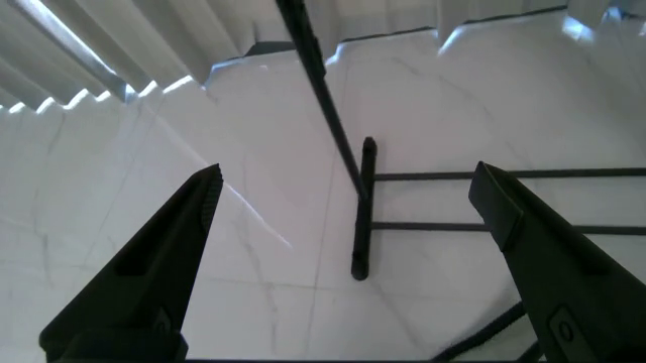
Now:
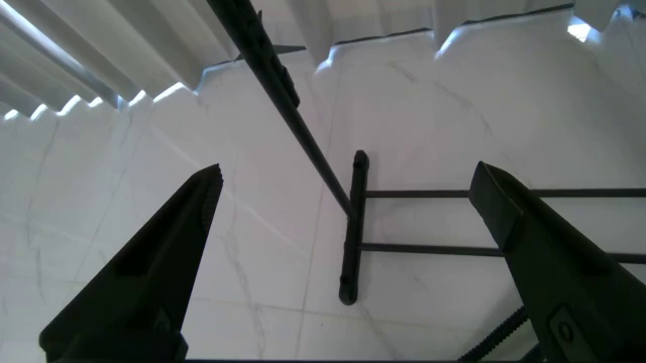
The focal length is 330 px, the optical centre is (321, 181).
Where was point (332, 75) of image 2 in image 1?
[339, 70]
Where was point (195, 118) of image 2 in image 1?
[204, 110]
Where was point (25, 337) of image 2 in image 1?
[30, 321]
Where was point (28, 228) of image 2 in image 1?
[34, 216]
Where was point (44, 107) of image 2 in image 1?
[51, 100]
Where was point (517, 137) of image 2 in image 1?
[518, 124]
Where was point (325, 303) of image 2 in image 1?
[337, 279]
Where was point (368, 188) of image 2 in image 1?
[377, 171]
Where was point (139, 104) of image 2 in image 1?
[148, 96]
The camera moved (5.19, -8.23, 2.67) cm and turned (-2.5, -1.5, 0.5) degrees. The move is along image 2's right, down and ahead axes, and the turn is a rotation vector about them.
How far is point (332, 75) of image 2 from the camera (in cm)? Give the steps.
Match in image 1: (339, 70)
Lens distortion: small
Without the rotation = (339, 70) rotated by (2.5, 1.5, -0.5) degrees = (347, 53)
Disparity in y = 53 - 75 = -22 px
Pixels from centre = 53 - 181 = -128 px
Depth = (focal length * move down - pixels from centre * move ahead) / disparity = (330 * (-8.23) - (-128) * 2.67) / (-22) = (-2715.9 - (-341.76)) / (-22) = -2374.14 / (-22) = 107.9 cm
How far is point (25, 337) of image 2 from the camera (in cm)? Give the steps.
Match in image 1: (30, 321)
Lens distortion: small
Without the rotation = (30, 321) rotated by (2.5, 1.5, -0.5) degrees = (51, 304)
Disparity in y = 304 - 337 = -33 px
Pixels from centre = 304 - 181 = 123 px
Depth = (focal length * move down - pixels from centre * move ahead) / disparity = (330 * (-8.23) - 123 * 2.67) / (-33) = (-2715.9 - 328.41) / (-33) = -3044.31 / (-33) = 92.3 cm
